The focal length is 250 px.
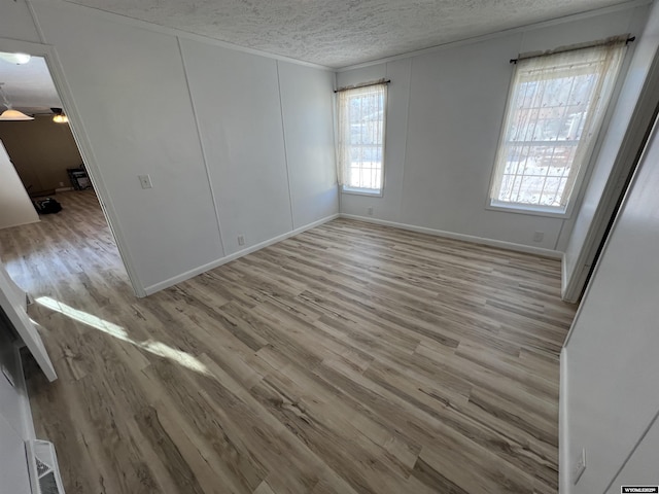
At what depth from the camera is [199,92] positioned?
2732 millimetres

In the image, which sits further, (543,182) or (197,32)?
(543,182)

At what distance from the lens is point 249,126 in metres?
3.27

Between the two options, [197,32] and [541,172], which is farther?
[541,172]

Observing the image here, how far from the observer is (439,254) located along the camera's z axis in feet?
11.0

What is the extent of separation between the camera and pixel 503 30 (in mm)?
2768

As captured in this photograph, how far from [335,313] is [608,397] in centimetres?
171

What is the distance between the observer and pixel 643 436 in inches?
26.3

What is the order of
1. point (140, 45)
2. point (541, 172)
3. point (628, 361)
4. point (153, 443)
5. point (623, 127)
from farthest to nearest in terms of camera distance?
point (541, 172) > point (140, 45) > point (623, 127) > point (153, 443) > point (628, 361)

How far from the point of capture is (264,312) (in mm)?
2381

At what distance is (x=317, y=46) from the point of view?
304 centimetres

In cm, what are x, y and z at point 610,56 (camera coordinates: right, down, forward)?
(261, -178, 233)

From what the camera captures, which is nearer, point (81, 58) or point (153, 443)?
point (153, 443)

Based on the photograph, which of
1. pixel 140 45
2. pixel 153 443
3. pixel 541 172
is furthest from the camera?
pixel 541 172

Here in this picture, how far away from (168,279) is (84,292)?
3.00ft

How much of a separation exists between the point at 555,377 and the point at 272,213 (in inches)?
138

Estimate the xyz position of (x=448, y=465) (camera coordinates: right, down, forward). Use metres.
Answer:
(0.58, 1.06, 1.22)

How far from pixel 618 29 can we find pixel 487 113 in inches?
44.1

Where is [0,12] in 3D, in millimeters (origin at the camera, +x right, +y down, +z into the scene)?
(-2191, -1560, 1670)

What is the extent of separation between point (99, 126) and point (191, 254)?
1.47 meters

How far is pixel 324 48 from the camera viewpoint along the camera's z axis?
3123 millimetres

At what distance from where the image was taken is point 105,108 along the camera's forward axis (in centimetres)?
218

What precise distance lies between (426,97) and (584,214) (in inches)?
91.4
